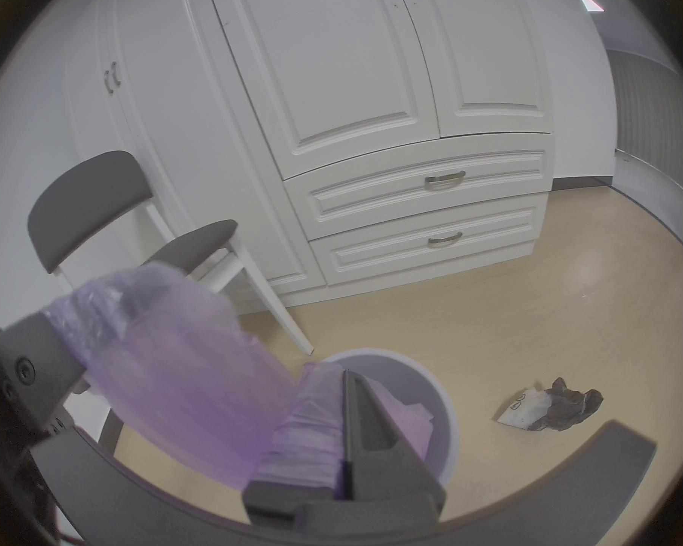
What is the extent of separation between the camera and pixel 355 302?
2.257 feet

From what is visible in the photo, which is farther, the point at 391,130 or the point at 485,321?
the point at 485,321

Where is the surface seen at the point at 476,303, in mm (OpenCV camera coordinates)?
(416, 92, 527)

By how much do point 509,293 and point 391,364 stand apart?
527 millimetres

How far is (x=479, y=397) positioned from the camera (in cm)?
33.9

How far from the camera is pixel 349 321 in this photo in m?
0.631

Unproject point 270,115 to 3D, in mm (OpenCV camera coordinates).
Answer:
(-161, -359, 354)

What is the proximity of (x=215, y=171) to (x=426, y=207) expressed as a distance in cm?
57.3

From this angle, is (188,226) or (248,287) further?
(248,287)

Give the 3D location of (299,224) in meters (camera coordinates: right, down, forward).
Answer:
(-0.116, -0.136, 0.531)

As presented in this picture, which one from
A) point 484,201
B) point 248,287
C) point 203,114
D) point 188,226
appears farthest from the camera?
point 248,287

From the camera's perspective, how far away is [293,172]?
17.40 inches

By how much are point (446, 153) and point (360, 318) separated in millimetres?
532

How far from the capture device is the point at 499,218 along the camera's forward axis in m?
0.492

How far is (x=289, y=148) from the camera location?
1.329ft

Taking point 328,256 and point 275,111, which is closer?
point 275,111

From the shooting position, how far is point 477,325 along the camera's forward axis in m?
0.474

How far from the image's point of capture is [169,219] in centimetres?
50.0

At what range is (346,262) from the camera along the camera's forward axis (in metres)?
0.612

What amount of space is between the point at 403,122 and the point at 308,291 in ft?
1.946

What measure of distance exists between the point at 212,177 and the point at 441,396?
66.8cm

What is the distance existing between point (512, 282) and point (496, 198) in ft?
0.945

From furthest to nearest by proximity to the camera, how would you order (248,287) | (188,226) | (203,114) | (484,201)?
(248,287)
(188,226)
(484,201)
(203,114)
